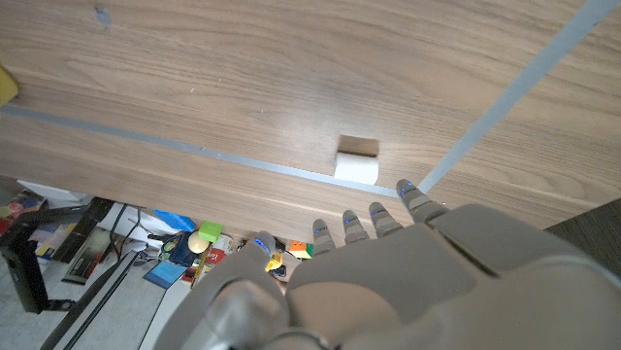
[request] What depth does the camera see the bandage located at (356,167) at? Roughly is fine. Answer in a sentence.
[reply] The camera is 272 millimetres from the bandage located at (356,167).
[request] From this vantage point, how far off is the spot at pixel (325,170)? Roughly is fine. Answer in a sentence.
[reply] That's 317 millimetres.
[request] From this vantage point, how far off is the spot at pixel (292,127)? Roughly is fine. Answer in a sentence.
[reply] I'd say 265 millimetres.
[request] Depth reading at the spot at pixel (199,149)? Roughly is fine. Answer in a sentence.
[reply] The camera is 329 millimetres from the spot at pixel (199,149).
[request] Estimate depth: the spot at pixel (358,44). Roughly is fine. Answer in a sentence.
[reply] The depth is 182 millimetres.
[request] Please determine whether the spot at pixel (522,55) is closer to the camera than the spot at pixel (119,82). Write 1 for yes and 0 for no.
[reply] 1
[request] Are the camera and the spot at pixel (323,50) less than 300 millimetres apart? Write 1 for yes and 0 for no.
[reply] 1
